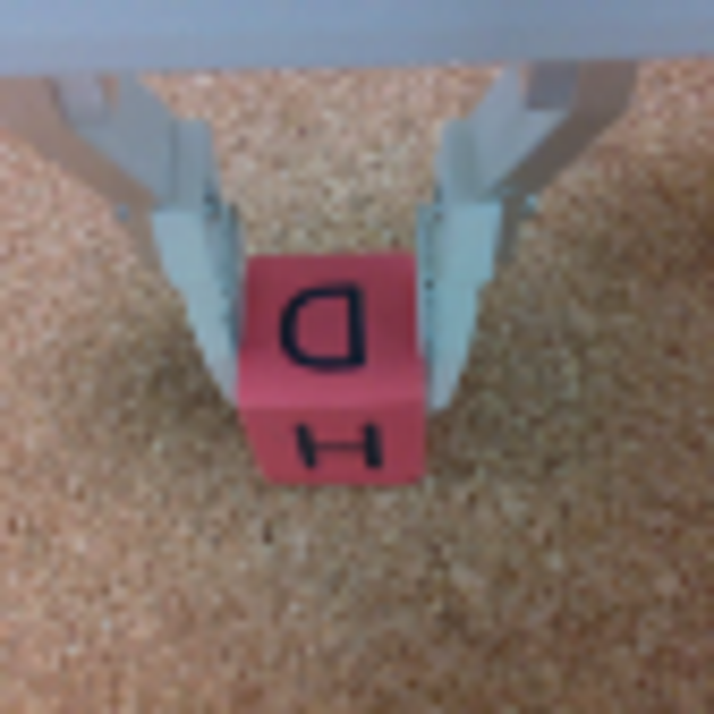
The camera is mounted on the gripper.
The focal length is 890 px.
What's the z-distance of the small reddish-pink cube at (335, 378) from the camera? A rough figure will do.
It's 16 cm away.
closest to cam between the spot at pixel (565, 233) and the spot at pixel (361, 607)?
The spot at pixel (361, 607) is in front.
What is the distance between the small reddish-pink cube at (335, 378) and the spot at pixel (633, 157), measured point to point? A rough figure will do.
Roughly 12 cm in a straight line.
What's the depth to the spot at pixel (488, 403)? A rough figure will do.
Around 20 cm.
